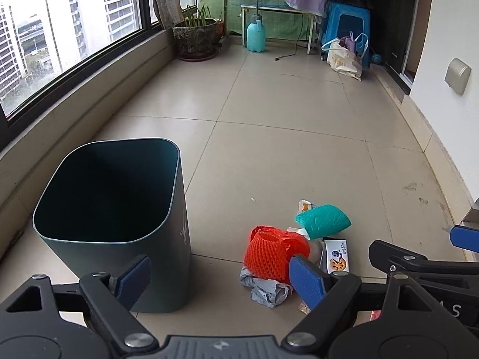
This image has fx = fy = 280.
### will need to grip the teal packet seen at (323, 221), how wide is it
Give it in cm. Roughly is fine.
Around 8 centimetres across.

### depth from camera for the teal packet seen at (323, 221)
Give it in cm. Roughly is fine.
Close to 62 centimetres.

